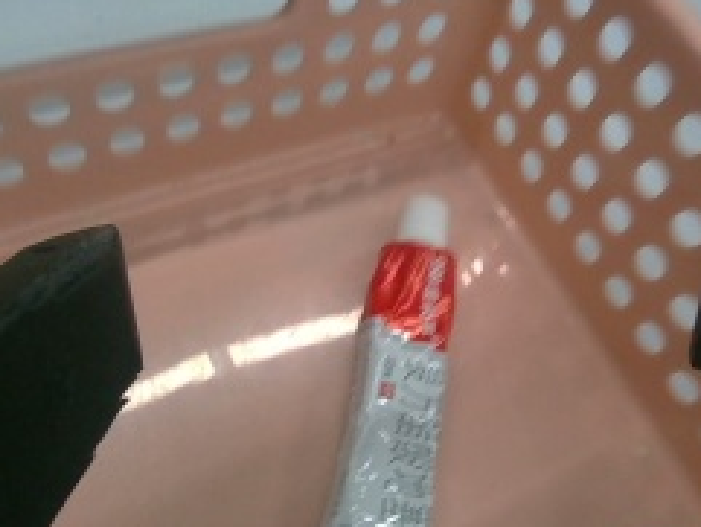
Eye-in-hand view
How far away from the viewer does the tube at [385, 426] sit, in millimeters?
146 mm
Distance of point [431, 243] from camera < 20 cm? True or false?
True
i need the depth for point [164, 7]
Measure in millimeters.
228 mm
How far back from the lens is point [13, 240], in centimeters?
17.4 cm
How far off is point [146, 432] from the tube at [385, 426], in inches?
2.3 in
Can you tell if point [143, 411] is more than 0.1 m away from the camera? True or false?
True
